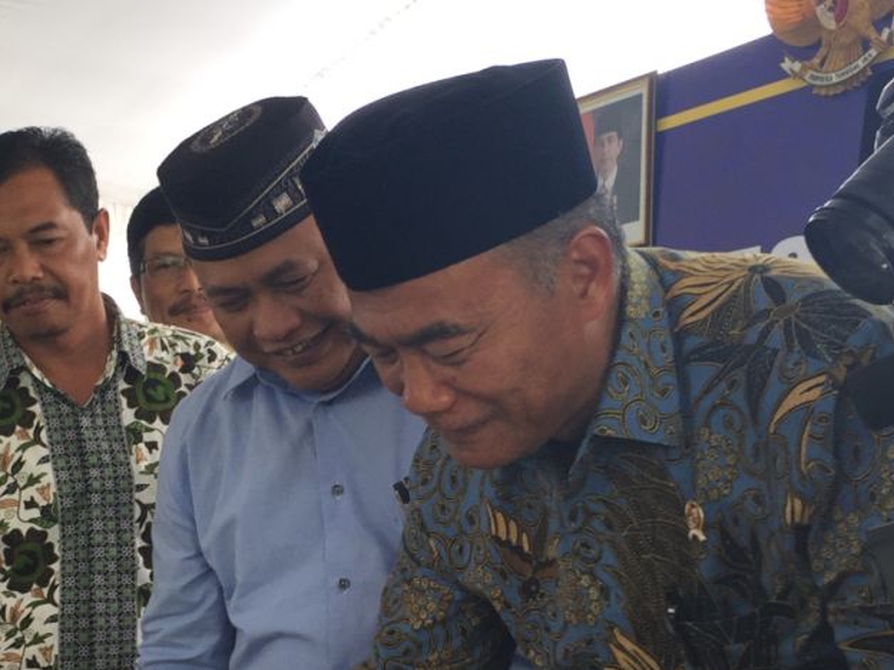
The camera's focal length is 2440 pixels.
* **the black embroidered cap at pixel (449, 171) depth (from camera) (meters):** 2.04
